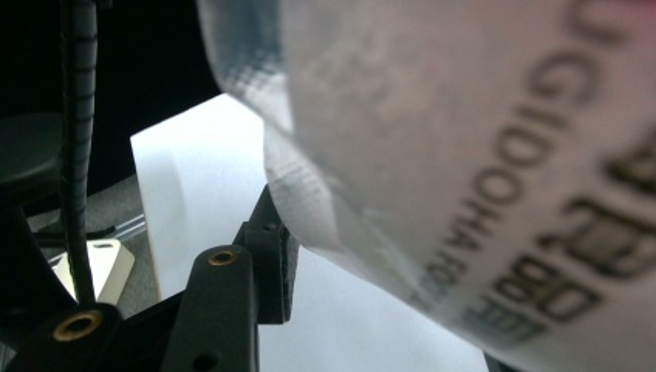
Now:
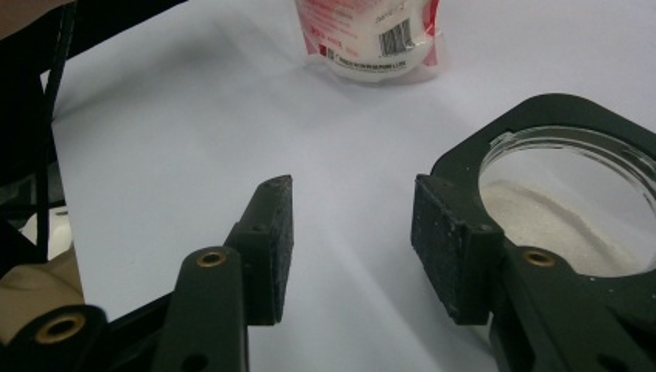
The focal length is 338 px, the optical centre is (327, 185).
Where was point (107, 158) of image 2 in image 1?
hidden
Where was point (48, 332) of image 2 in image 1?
on the gripper
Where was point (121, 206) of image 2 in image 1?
hidden
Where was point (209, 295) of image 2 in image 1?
on the gripper
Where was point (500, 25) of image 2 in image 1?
out of view
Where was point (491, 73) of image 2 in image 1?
out of view
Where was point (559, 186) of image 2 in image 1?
out of view
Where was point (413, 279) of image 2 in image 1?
out of view
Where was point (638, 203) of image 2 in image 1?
out of view
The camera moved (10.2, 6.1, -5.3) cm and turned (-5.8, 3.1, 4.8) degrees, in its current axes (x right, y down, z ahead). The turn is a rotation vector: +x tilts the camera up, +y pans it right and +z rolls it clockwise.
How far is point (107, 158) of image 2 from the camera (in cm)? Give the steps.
Same point in image 1: hidden, so can't triangulate
Depth ≈ 29.3 cm
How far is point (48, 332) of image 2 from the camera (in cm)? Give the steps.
Same point in image 1: it moves with the camera, so can't triangulate
Depth ≈ 5.5 cm
